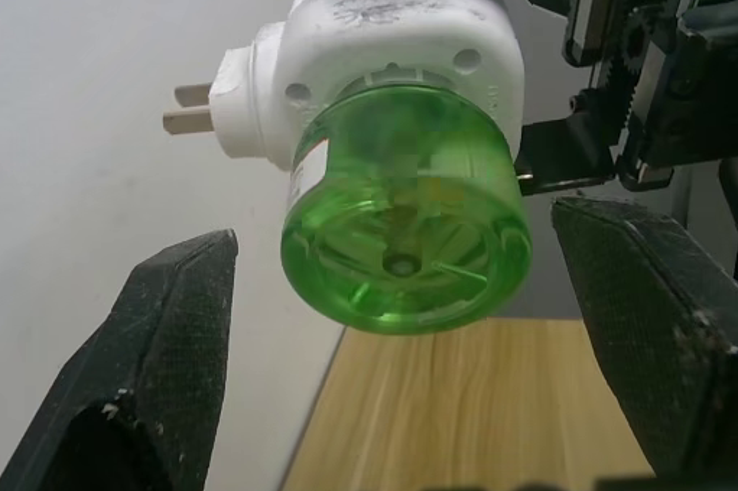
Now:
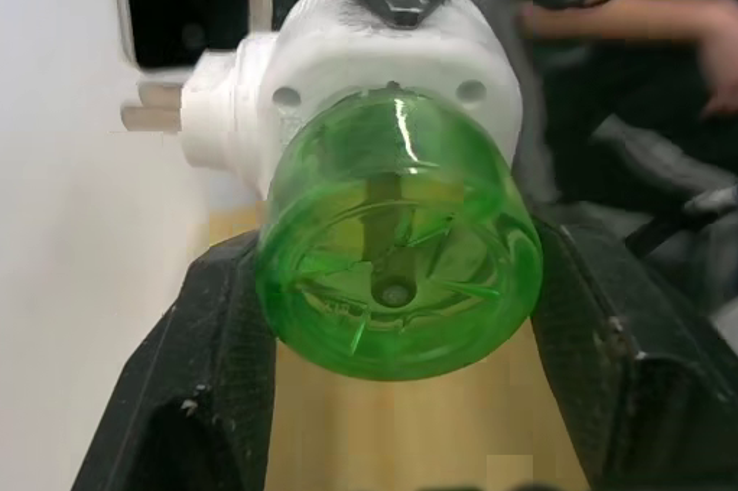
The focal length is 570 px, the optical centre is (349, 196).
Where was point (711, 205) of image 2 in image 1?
out of view
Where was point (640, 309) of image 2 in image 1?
on the gripper
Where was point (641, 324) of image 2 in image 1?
on the gripper
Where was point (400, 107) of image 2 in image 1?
moved
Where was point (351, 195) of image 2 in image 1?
moved
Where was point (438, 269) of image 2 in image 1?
moved
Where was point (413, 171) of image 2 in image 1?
moved
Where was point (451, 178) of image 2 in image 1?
moved
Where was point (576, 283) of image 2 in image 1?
on the gripper
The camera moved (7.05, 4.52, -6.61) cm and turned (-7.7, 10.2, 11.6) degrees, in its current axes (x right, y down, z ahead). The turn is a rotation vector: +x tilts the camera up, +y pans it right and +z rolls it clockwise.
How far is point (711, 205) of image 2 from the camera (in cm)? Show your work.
Match in image 1: out of view, so can't triangulate
Depth ~ 83.7 cm
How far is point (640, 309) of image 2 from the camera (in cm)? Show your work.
Match in image 1: it moves with the camera, so can't triangulate
Depth ~ 6.5 cm
